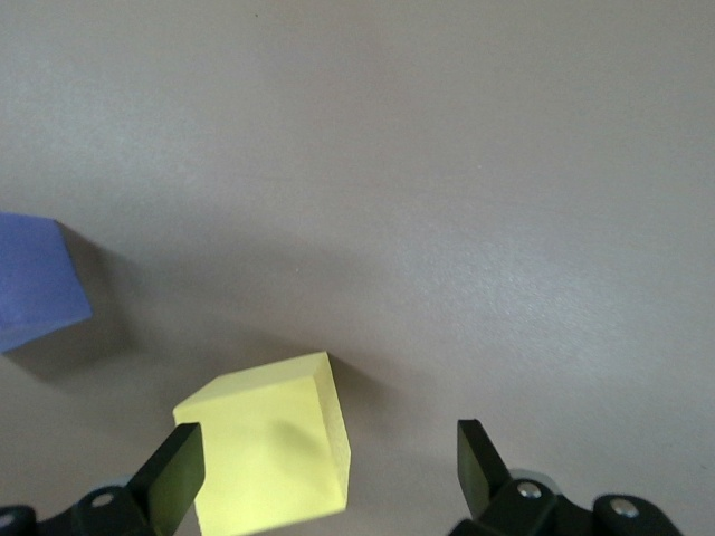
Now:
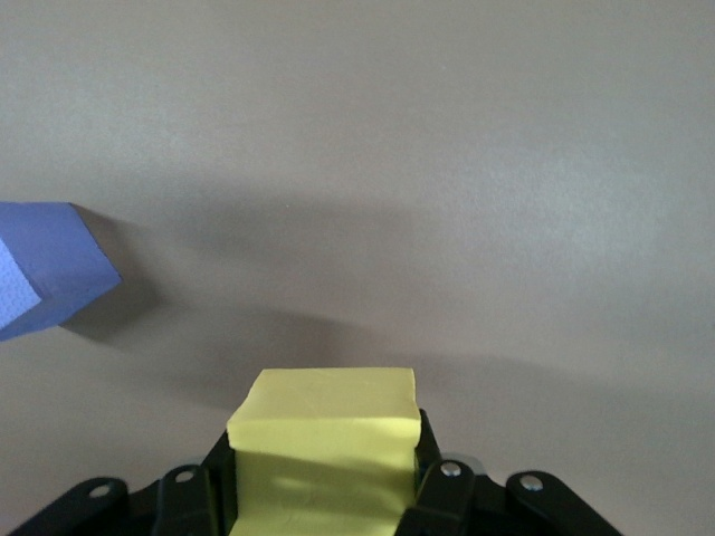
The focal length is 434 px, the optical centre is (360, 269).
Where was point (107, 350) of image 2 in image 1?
[53, 390]
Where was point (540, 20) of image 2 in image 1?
[575, 144]
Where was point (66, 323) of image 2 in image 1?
[11, 352]
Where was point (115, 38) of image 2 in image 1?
[153, 66]
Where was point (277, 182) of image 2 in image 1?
[291, 244]
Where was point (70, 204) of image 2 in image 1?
[55, 222]
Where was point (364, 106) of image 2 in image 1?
[396, 187]
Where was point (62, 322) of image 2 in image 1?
[7, 350]
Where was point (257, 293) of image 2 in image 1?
[244, 356]
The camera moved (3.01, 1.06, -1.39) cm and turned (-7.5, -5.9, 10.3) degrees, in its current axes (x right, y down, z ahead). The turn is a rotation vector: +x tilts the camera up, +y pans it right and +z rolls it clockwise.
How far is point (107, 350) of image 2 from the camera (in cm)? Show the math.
Match in image 1: (53, 390)
Lens distortion: small
With the camera's turn undone = (53, 390) rotated by (7.5, 5.9, -10.3) degrees = (143, 369)
Parallax in x = 143 - 107 = 36 px
Pixels from centre = 143 - 360 = -217 px
Depth = (focal length × move right - pixels from centre × move ahead) / parallax = (434 × 3.01 - (-217) × (-1.39)) / 36 = (1306.34 - 301.63) / 36 = 1004.71 / 36 = 27.9 cm
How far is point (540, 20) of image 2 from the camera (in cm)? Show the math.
Match in image 1: (575, 144)
Lens distortion: small
With the camera's turn undone = (575, 144) rotated by (7.5, 5.9, -10.3) degrees = (613, 24)
Parallax in x = 613 - 540 = 73 px
Pixels from centre = 613 - 360 = 253 px
Depth = (focal length × move right - pixels from centre × move ahead) / parallax = (434 × 3.01 - 253 × (-1.39)) / 73 = (1306.34 - (-351.67)) / 73 = 1658.01 / 73 = 22.7 cm
